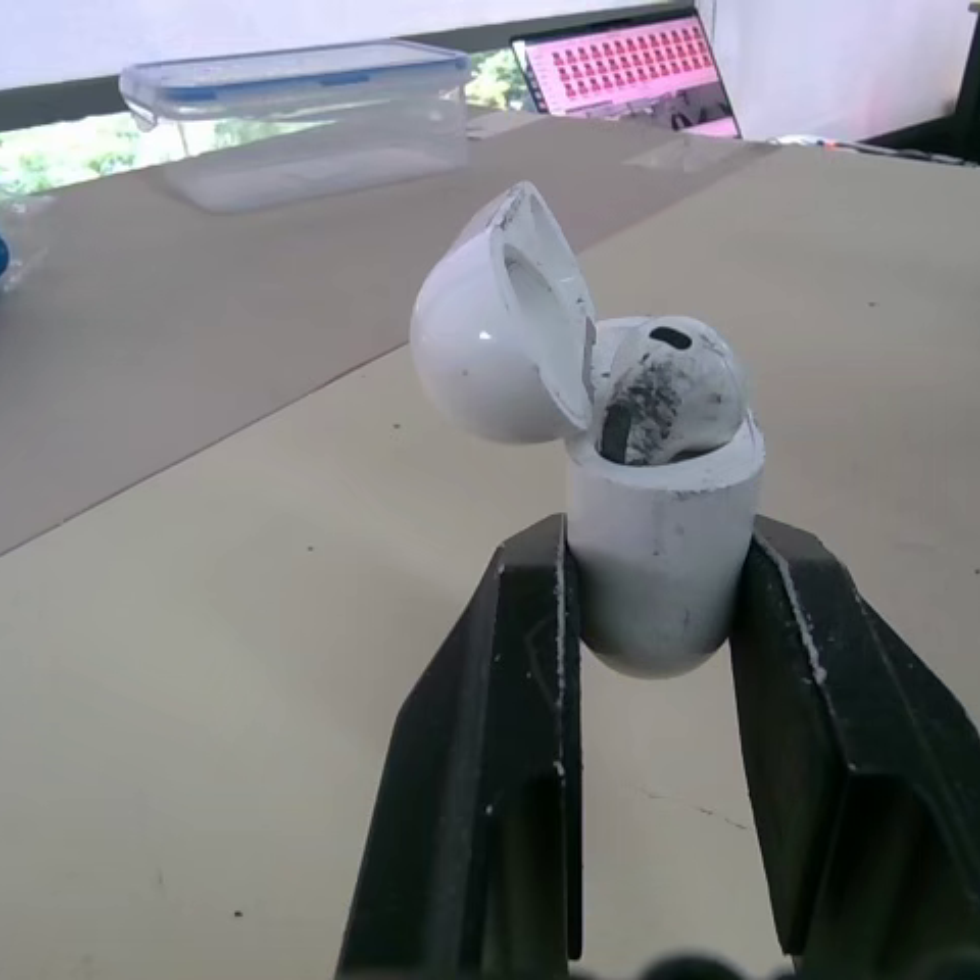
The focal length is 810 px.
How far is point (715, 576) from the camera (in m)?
0.081
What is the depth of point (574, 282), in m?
0.092
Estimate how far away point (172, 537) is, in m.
0.227
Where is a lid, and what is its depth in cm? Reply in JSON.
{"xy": [199, 86], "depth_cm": 44.9}
